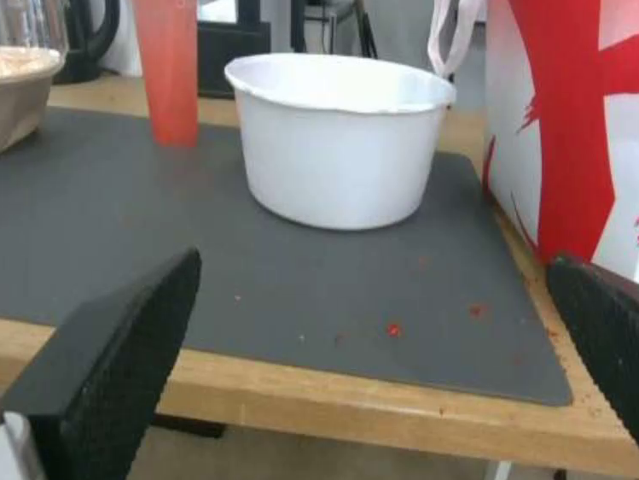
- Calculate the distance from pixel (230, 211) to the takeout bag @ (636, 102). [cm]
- 31.9 centimetres
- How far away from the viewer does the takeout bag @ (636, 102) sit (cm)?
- 22.1 centimetres
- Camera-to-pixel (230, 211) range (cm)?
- 40.2 centimetres
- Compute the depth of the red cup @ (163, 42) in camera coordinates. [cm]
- 49.5 centimetres
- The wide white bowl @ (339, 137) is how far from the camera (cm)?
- 33.5 centimetres
